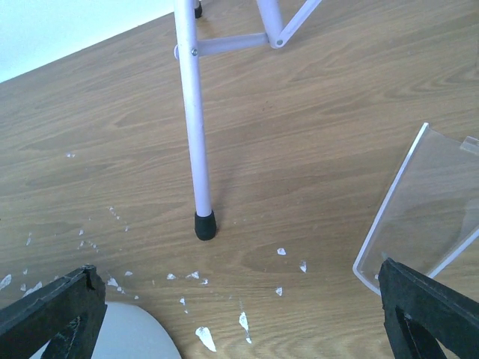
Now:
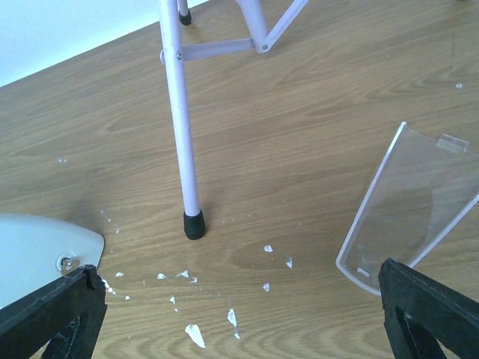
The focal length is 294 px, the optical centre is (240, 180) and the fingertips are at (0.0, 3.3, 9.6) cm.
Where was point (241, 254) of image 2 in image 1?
[253, 256]
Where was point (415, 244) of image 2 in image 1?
[436, 251]
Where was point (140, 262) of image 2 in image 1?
[149, 261]
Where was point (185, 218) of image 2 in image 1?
[196, 218]
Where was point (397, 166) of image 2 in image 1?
[418, 169]
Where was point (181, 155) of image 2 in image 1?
[194, 154]
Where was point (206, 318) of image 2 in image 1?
[217, 321]
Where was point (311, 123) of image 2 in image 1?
[327, 122]
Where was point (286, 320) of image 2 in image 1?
[299, 326]
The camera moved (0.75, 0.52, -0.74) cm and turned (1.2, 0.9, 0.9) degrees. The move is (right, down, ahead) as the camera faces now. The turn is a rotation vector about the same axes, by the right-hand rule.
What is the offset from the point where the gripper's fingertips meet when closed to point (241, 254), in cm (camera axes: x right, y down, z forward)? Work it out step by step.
Same point in image 1: (253, 256)
Lens distortion: small
Without the rotation = (253, 256) rotated by (-1.2, -0.9, -0.9) degrees = (250, 262)
Shift in x = 250 - 241 = 9 px, too small to triangulate
Depth by eye ≈ 25.5 cm
Right of the camera = (x - centre x) * depth / focal length = (241 - 240) * 25.5 / 294 = 0.1 cm
Down from the camera = (y - centre y) * depth / focal length = (254 - 180) * 25.5 / 294 = 6.4 cm
From the fingertips = (right, down, depth) - fingertips = (0.1, 6.4, 25.5) - (0.0, 3.3, 9.6) = (0.1, 3.1, 15.9) cm
Would closing now pinch that exact spot? no
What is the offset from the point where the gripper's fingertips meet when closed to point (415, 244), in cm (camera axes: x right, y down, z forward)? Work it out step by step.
Same point in image 1: (436, 251)
Lens distortion: small
Without the rotation = (436, 251) rotated by (-1.2, -0.9, -0.9) degrees = (432, 254)
Shift in x = 432 - 415 = 17 px
Pixels from centre = 432 - 240 = 192 px
Depth = (focal length * move right - pixels from centre * move ahead) / shift = (294 * 0.75 - 192 * (-0.74)) / 17 = (220.5 - (-142.08)) / 17 = 362.58 / 17 = 21.3 cm
Right of the camera = (x - centre x) * depth / focal length = (415 - 240) * 21.3 / 294 = 12.7 cm
Down from the camera = (y - centre y) * depth / focal length = (244 - 180) * 21.3 / 294 = 4.6 cm
From the fingertips = (right, down, depth) - fingertips = (12.7, 4.6, 21.3) - (0.0, 3.3, 9.6) = (12.7, 1.3, 11.7) cm
Would closing now pinch that exact spot? no
